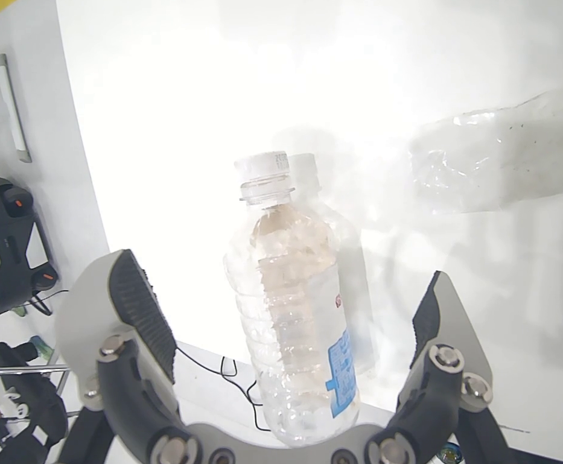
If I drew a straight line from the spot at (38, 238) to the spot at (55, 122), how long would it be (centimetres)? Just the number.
66.0
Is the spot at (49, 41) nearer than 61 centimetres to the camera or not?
No
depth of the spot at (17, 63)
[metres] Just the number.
1.228
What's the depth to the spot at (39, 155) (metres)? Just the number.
1.338
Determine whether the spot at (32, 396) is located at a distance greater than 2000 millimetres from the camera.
No
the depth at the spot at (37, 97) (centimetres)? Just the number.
123.3
